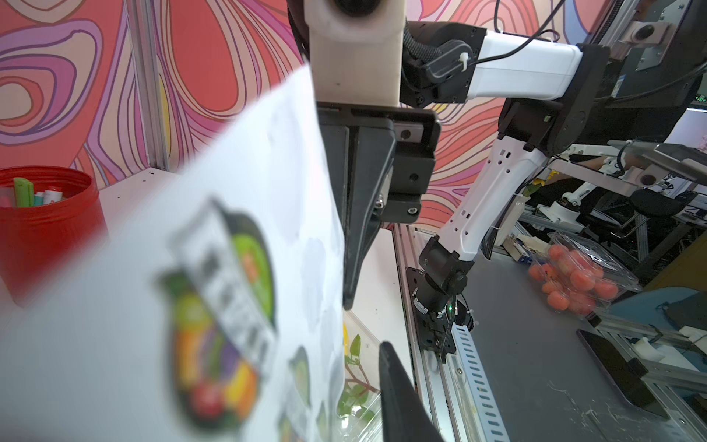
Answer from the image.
From the end effector fingertips to the red pen cup at (62,231) it is 43 centimeters.
